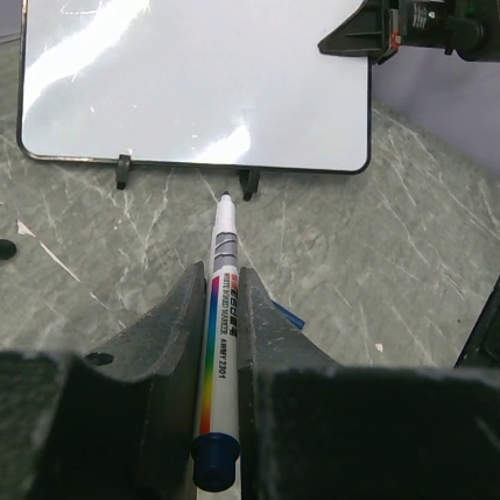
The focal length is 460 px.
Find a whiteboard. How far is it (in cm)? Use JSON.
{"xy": [171, 54], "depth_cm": 54.1}
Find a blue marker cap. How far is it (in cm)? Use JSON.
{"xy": [216, 450], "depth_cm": 9.1}
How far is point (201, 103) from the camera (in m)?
0.546
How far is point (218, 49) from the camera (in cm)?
55.4
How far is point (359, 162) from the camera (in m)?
0.586
